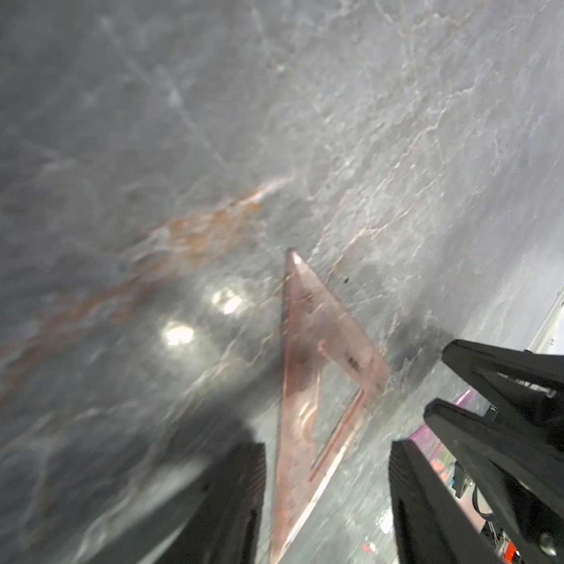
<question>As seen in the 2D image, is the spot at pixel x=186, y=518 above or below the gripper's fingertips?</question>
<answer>below</answer>
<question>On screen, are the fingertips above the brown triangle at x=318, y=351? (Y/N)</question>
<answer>N</answer>
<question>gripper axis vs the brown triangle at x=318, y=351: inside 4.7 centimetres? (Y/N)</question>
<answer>Y</answer>
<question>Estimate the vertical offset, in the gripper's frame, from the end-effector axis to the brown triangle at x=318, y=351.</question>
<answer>up 2.1 centimetres</answer>
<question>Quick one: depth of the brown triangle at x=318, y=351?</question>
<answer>10.3 centimetres</answer>
